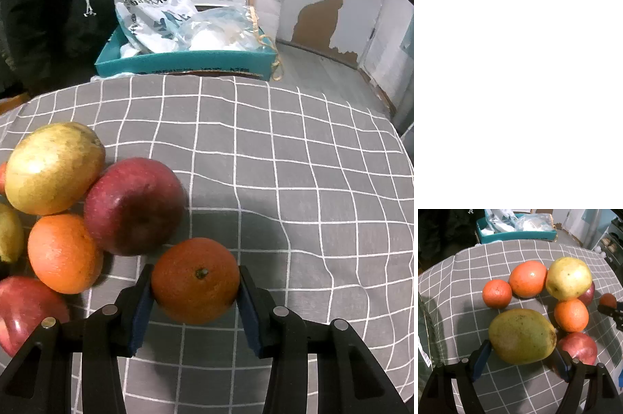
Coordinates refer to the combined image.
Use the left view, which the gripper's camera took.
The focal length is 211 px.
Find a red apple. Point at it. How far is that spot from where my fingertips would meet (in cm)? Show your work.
Where the fingertips would meet: pixel (196, 276), depth ≈ 12.9 cm
Red apple: pixel (136, 206), depth ≈ 12.1 cm
Ahead = object depth - fingertip depth = 12.1 - 12.9 = -0.8 cm
Right of the fingertips ≈ -3.6 cm
Down from the fingertips ≈ -4.4 cm
Total distance = √(ahead² + right² + down²) = √((-0.8)² + (-3.6)² + (-4.4)²) = 5.7 cm
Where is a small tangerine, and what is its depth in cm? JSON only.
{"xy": [195, 281], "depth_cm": 9.0}
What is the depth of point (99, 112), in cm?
21.0
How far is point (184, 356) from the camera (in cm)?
13.4
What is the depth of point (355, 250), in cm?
15.3
